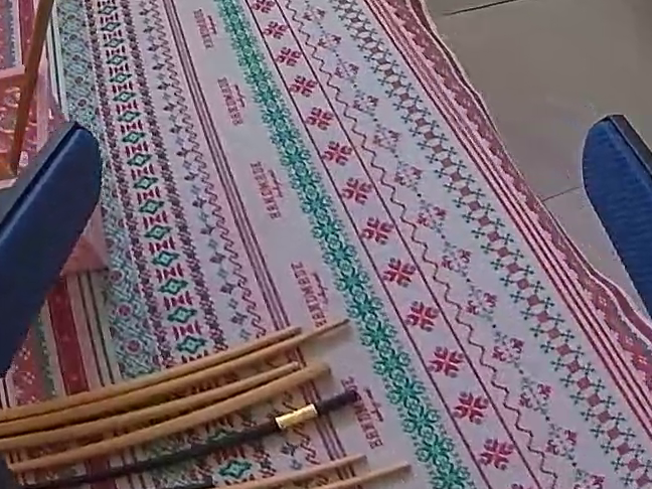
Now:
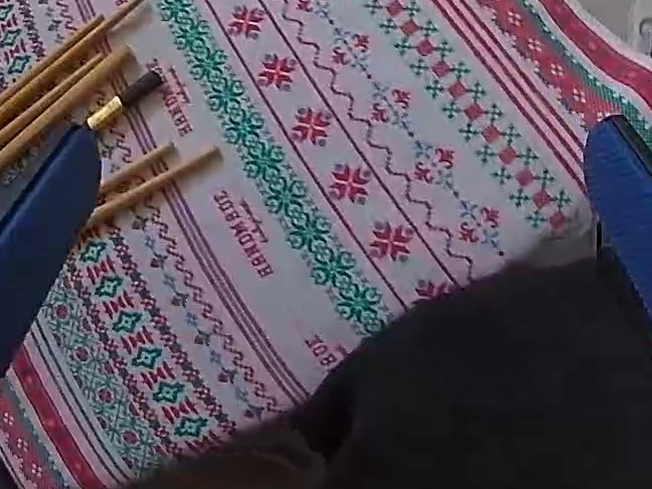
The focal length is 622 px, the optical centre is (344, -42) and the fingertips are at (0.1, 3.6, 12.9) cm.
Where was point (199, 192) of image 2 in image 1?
out of view
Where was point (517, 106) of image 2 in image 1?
out of view
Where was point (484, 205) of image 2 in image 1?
out of view
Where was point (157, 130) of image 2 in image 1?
[347, 440]
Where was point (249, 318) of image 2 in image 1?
out of view
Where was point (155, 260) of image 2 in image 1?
out of view
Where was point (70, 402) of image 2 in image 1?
out of view
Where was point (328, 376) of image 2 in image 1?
out of view
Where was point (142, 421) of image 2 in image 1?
out of view
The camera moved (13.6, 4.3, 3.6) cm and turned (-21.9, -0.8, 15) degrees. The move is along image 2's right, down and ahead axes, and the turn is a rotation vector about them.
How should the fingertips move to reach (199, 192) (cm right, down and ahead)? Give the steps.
Same point in image 1: out of view, so can't triangulate
Depth by eye ≈ 24.6 cm
Right of the camera ≈ -6.2 cm
Down from the camera ≈ 10.0 cm
From the fingertips = (right, down, depth) − fingertips = (-6.2, 10.0, 24.6) − (0.1, 3.6, 12.9) = (-6.3, 6.4, 11.7) cm
If I closed now, would that point be between the fingertips? no
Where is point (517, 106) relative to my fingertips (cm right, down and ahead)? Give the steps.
Same point in image 1: out of view, so can't triangulate
Depth by eye ≈ 23.6 cm
Right of the camera ≈ 6.9 cm
Down from the camera ≈ 5.9 cm
From the fingertips = (right, down, depth) − fingertips = (6.9, 5.9, 23.6) − (0.1, 3.6, 12.9) = (6.8, 2.3, 10.7) cm
If I closed now, would that point be between the fingertips? no
